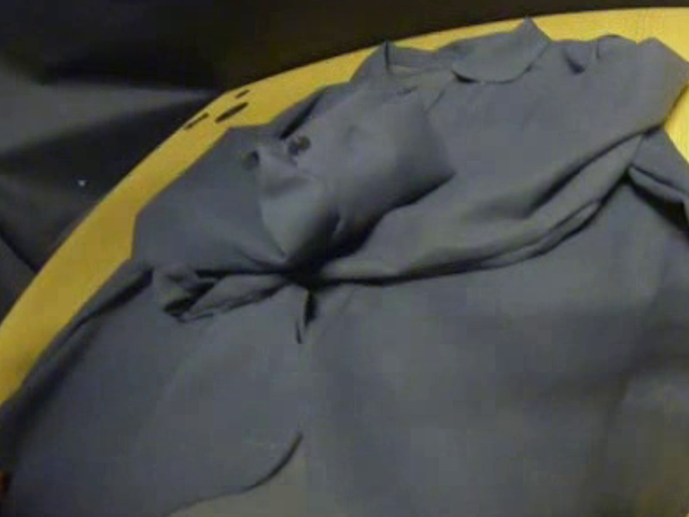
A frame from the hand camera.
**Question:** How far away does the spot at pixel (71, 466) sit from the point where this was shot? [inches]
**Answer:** 11.4 inches or so.

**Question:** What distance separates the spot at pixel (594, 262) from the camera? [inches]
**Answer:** 8.9 inches, roughly.

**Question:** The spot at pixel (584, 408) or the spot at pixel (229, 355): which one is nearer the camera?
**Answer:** That's the spot at pixel (584, 408).

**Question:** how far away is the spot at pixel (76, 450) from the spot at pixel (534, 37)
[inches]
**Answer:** About 20.8 inches apart.

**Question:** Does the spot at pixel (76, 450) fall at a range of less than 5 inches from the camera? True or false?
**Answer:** False

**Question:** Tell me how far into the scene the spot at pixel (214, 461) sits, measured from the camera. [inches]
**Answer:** It's about 9.2 inches away.

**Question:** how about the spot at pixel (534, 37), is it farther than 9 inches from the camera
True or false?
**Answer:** True

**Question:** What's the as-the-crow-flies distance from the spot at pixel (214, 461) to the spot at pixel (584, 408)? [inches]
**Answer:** It's about 6.3 inches.

